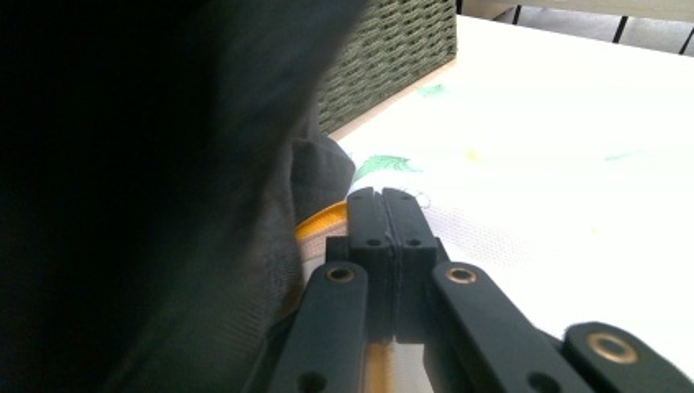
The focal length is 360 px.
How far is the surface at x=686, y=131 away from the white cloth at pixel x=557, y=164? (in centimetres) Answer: 9.4
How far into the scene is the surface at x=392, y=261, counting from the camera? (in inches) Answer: 3.1
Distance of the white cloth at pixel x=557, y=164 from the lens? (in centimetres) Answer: 26.8
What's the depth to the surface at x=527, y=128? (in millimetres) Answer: 303
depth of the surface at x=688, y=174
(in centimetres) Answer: 23.5
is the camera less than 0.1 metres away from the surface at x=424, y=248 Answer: Yes
